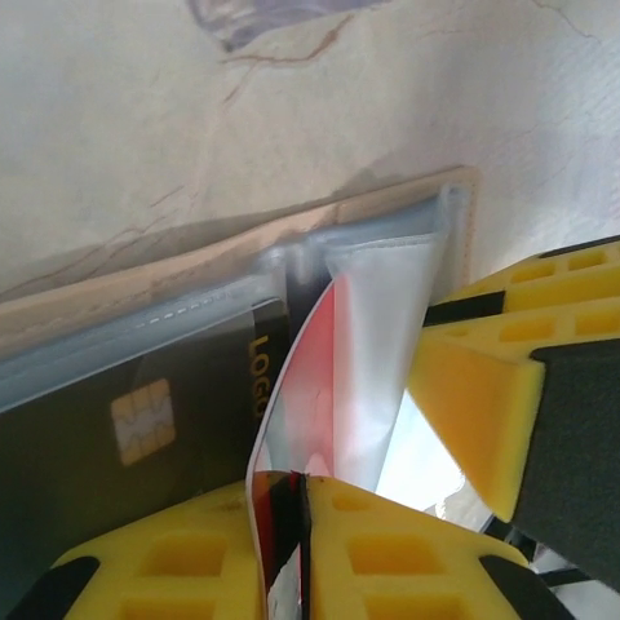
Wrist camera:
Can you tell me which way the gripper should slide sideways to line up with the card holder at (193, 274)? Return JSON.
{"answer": "left"}
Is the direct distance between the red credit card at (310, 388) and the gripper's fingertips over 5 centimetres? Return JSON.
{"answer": false}
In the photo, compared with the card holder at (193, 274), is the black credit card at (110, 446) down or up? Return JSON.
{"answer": "down"}
